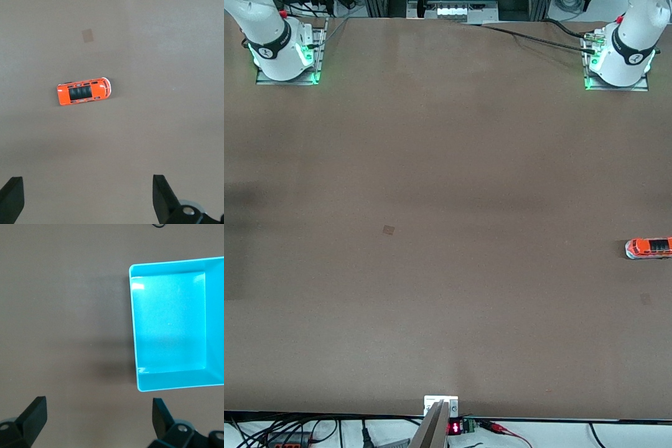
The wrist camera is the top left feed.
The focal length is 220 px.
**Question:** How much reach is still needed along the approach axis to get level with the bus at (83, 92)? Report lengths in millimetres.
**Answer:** 330

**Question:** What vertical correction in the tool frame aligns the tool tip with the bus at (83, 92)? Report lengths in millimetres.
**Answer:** 45 up

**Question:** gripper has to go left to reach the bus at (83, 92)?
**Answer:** yes

